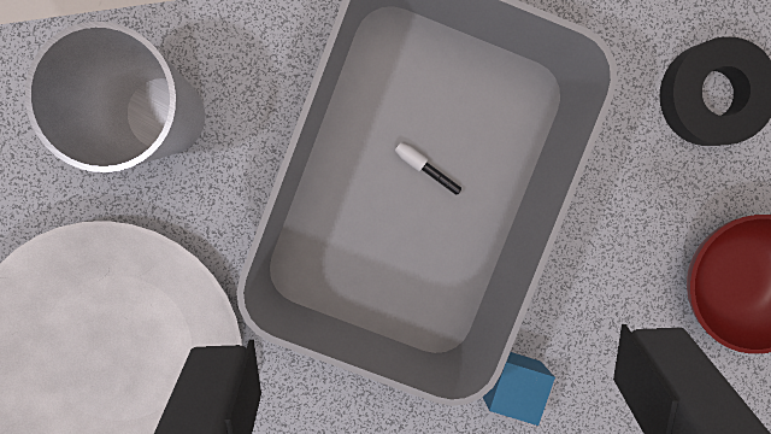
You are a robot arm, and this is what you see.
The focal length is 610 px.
Along the tool axis, the cup sits beyond the tool tip by 28.7 cm.
Along the tool axis, the plate at (101,328) sits beyond the tool tip by 25.7 cm.
Along the tool axis, the cube sits beyond the tool tip by 21.7 cm.
Along the tool axis, the roll of tape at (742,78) sits beyond the tool tip by 30.3 cm.
Along the tool axis, the bowl at (734,285) sits beyond the tool tip by 26.6 cm.
Along the tool axis, the bin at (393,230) sits beyond the tool tip by 28.0 cm.
The plug sits 29.2 cm from the gripper's fingertips.
